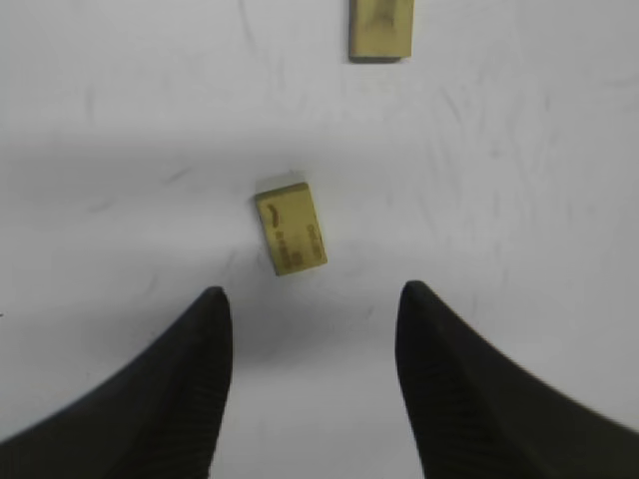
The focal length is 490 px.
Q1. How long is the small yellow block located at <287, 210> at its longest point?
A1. 0.034 meters

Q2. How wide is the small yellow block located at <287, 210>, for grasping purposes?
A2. 0.020 meters

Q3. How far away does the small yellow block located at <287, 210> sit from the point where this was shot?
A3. 0.185 meters

